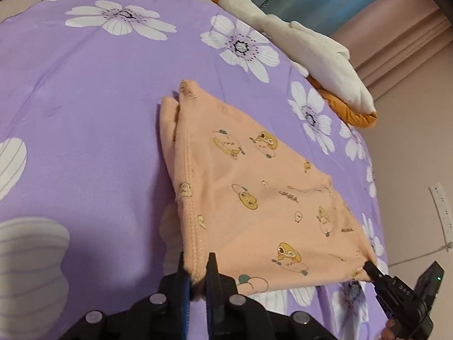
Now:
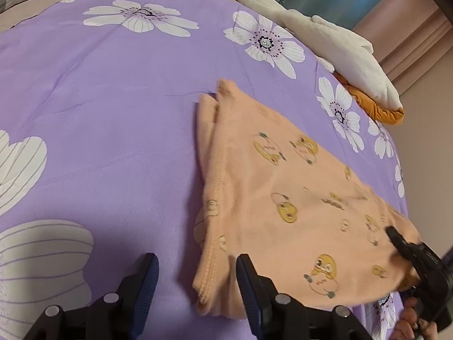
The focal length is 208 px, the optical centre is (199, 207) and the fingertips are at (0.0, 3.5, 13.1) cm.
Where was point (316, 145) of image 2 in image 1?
[276, 140]
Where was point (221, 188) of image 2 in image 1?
[191, 174]
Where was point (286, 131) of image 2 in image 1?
[247, 127]
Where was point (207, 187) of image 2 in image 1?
[177, 173]
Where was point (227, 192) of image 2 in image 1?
[196, 178]
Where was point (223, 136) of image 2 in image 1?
[186, 131]
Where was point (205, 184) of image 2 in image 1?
[174, 173]
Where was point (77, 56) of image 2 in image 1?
[58, 58]
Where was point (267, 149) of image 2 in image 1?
[227, 144]
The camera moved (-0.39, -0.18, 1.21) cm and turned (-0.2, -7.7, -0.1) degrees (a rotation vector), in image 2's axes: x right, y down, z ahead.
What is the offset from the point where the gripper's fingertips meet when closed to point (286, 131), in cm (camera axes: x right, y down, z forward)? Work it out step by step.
Match in image 1: (247, 127)
Lens distortion: too large to triangulate
Depth by eye ≈ 23.2 cm
Right of the camera ≈ 10.9 cm
Down from the camera ≈ -9.5 cm
From the fingertips = (right, down, depth) - fingertips = (10.9, -9.5, 23.2) - (0.0, 3.5, 13.1) = (10.9, -13.0, 10.1) cm
Between the fingers? no
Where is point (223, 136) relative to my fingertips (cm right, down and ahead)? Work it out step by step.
Match in image 1: (186, 131)
Lens distortion: small
With the camera's turn undone = (186, 131) rotated by (0.2, 7.7, 0.1) degrees = (214, 130)
Disparity in x = 214 - 223 = -9 px, too small to triangulate
Depth by eye ≈ 17.3 cm
Right of the camera ≈ 2.1 cm
Down from the camera ≈ -6.2 cm
From the fingertips = (right, down, depth) - fingertips = (2.1, -6.2, 17.3) - (0.0, 3.5, 13.1) = (2.1, -9.7, 4.2) cm
Between the fingers? no
